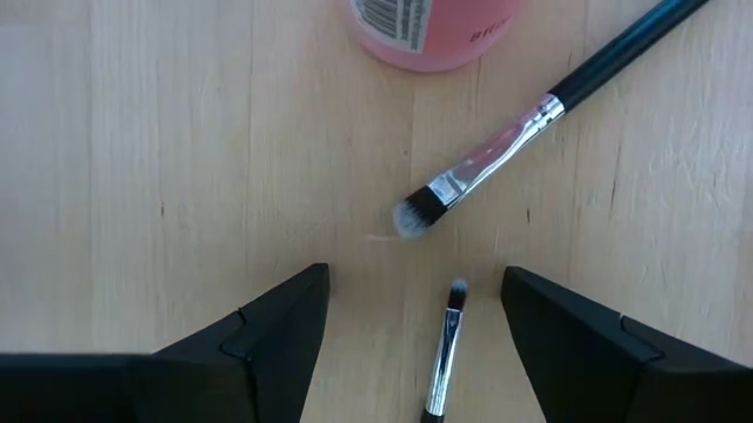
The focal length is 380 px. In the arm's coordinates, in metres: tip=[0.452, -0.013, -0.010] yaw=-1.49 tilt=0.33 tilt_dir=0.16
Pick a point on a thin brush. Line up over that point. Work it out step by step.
Thin brush: at (442, 193)
Spot straight below the gripper: (415, 281)
Gap right in the image ≈ 0.006 m
Gap up in the image ≈ 0.025 m
Image right, in the arm's axes = (cos(yaw), sin(yaw)) = (cos(-1.49), sin(-1.49)) = (0.081, -0.997)
Image up, in the arm's axes = (-sin(yaw), cos(yaw)) = (0.997, 0.081)
Move = gap right * image right + gap up * image up = 0.006 * (0.081, -0.997) + 0.025 * (0.997, 0.081) = (0.025, -0.004) m
New position = tip + move = (0.452, -0.013) + (0.025, -0.004) = (0.477, -0.017) m
Distance to move = sqrt(0.025^2 + (-0.004)^2) = 0.025 m
Already lined up (within 0.02 m)? 0.025 >= 0.02, so no
